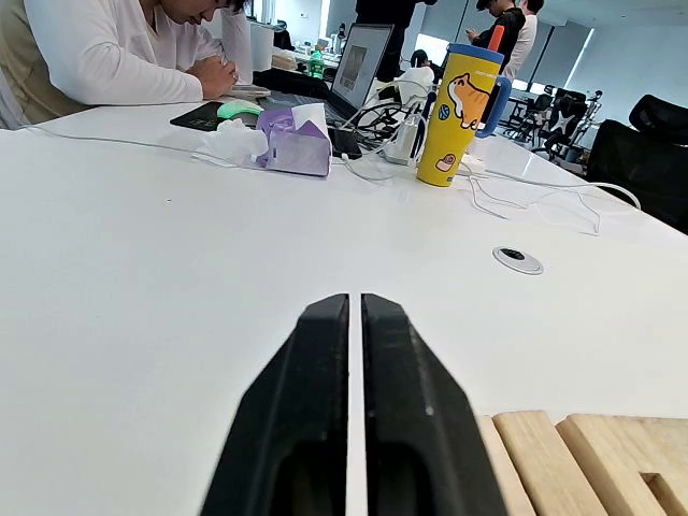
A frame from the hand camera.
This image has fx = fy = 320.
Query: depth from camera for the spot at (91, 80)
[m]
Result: 0.559 m
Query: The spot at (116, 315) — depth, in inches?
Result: 8.1 in
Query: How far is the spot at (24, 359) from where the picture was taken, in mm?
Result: 168 mm
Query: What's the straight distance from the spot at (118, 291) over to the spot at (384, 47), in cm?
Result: 87.5 cm
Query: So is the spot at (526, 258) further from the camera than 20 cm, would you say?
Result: yes
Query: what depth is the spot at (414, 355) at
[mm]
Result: 67 mm
